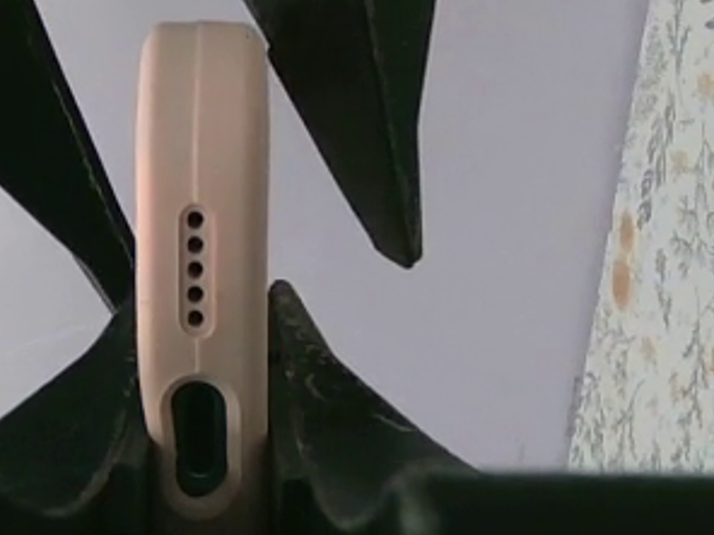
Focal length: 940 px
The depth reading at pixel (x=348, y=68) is 172mm.
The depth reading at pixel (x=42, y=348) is 762mm.
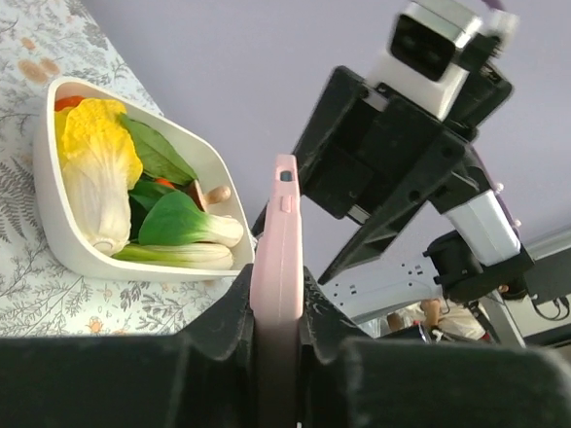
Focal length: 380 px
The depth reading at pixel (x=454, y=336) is 1498mm.
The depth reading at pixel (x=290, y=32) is 752mm.
